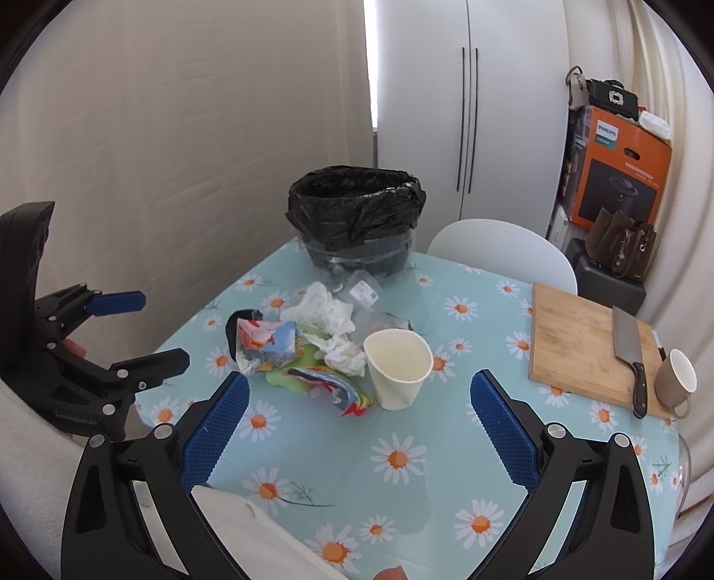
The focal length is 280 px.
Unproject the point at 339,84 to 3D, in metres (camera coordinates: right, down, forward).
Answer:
(-0.068, -0.898, 0.905)

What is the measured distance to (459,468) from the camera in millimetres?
259

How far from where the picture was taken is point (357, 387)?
0.312 meters

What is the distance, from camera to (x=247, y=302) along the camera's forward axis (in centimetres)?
51.1

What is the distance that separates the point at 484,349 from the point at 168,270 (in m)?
0.723

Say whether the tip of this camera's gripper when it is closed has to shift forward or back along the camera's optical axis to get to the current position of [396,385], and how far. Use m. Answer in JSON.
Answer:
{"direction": "forward", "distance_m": 0.142}

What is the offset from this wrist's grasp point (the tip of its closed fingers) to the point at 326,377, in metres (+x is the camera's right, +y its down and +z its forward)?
(-0.033, 0.050, 0.156)

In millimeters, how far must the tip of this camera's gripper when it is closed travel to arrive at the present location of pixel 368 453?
215

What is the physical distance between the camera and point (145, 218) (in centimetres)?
48.0

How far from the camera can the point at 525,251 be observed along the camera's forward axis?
55.8cm

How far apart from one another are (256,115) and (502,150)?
3.601 ft

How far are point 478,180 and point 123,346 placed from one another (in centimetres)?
157.4

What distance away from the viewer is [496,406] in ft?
0.281

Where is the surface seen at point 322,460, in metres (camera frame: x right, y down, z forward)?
(-0.039, 0.192, 0.281)

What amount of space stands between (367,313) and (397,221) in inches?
5.73

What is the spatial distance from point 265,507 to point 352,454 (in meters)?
0.123

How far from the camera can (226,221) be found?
0.715 metres

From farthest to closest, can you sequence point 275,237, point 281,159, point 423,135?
1. point 423,135
2. point 275,237
3. point 281,159

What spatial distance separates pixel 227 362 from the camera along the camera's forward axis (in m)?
0.398

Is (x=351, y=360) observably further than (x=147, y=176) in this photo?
No

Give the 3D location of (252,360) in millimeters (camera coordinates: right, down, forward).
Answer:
(-131, 81, 327)

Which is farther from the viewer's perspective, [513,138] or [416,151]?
[416,151]

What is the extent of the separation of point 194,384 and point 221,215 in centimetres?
51.0

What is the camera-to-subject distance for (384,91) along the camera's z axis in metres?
1.141

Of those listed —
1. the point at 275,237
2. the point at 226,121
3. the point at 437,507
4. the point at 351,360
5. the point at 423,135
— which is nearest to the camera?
the point at 437,507

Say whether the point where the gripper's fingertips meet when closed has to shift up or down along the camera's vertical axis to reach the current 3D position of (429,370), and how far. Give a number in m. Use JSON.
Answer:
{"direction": "down", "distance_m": 0.040}
